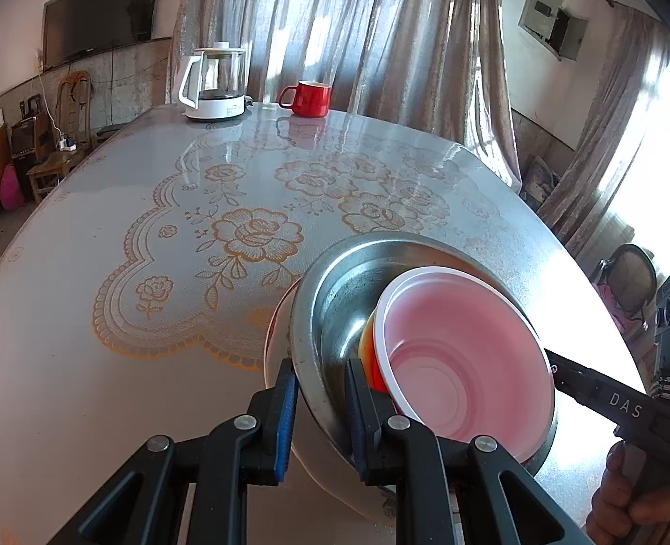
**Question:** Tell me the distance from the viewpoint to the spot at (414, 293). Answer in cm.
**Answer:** 14.7 centimeters

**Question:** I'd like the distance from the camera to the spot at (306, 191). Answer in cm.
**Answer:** 35.4 centimeters

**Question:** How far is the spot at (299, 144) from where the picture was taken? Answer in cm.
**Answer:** 47.5 centimeters

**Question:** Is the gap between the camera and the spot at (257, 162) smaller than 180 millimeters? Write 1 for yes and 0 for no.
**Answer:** 0

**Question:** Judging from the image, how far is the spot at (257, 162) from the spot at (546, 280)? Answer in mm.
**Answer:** 480 millimeters

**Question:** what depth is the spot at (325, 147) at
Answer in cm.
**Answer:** 48.5 centimeters

